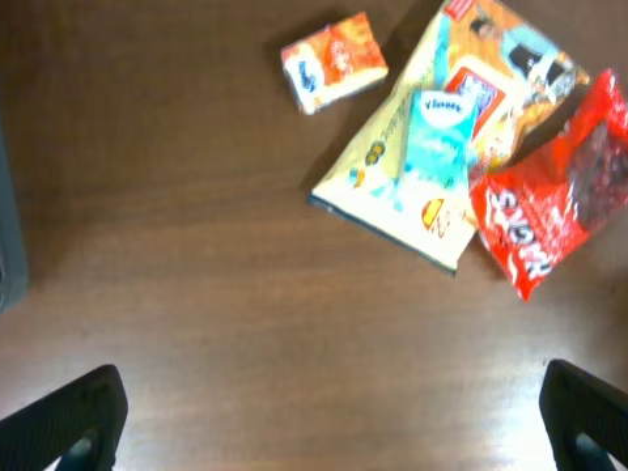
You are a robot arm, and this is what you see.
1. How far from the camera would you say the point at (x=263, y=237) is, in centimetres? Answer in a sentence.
Looking through the camera, the point at (x=263, y=237) is about 37.5 cm away.
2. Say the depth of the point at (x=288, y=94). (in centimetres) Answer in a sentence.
The range from the camera to the point at (x=288, y=94) is 36.6 cm.
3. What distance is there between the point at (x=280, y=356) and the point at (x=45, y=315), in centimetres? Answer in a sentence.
The actual distance between the point at (x=280, y=356) and the point at (x=45, y=315) is close to 21.1 cm.
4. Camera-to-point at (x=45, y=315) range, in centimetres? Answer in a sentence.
The distance between the camera and the point at (x=45, y=315) comes out to 38.5 cm.
